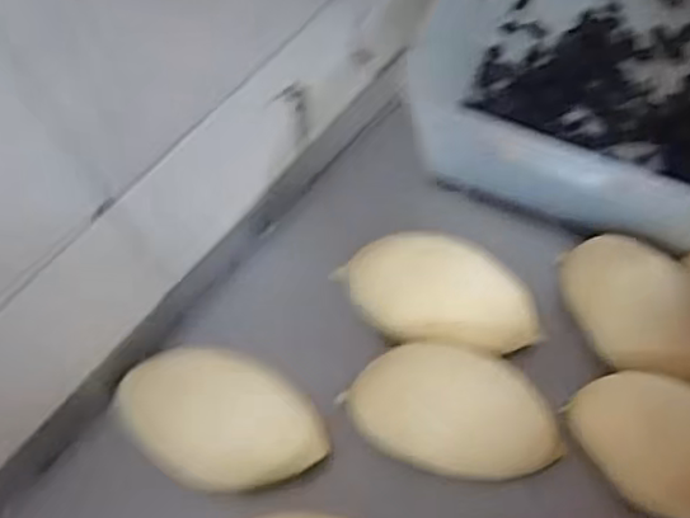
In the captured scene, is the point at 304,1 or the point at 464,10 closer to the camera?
the point at 304,1

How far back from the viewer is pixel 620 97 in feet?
2.091

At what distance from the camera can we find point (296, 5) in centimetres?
54.6

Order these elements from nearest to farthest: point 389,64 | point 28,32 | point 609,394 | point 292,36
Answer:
point 28,32
point 609,394
point 292,36
point 389,64

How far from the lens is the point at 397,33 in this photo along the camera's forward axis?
0.630 metres

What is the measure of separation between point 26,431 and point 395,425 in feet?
0.725

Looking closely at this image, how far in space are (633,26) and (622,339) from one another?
1.048 ft

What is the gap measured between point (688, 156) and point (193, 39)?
1.195ft

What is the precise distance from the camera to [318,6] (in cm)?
55.7

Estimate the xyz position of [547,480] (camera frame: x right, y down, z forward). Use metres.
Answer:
(0.133, 0.145, 0.514)

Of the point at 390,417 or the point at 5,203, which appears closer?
the point at 5,203

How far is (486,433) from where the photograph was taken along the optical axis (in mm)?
497

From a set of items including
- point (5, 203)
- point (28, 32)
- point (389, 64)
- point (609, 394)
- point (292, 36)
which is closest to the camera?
point (28, 32)

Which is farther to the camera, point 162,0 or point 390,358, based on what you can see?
point 390,358

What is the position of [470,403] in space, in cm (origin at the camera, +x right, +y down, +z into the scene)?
(8.0, 9.0, 50.1)

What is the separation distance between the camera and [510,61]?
666 millimetres

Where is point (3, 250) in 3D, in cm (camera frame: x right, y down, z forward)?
(-16.5, -0.3, 45.5)

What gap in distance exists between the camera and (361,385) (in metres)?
0.512

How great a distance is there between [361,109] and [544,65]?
15.9cm

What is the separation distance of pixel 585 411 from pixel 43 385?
328mm

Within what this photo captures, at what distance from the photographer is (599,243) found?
1.729 ft

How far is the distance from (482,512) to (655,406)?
0.131 meters

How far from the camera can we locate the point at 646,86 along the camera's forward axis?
2.094 ft
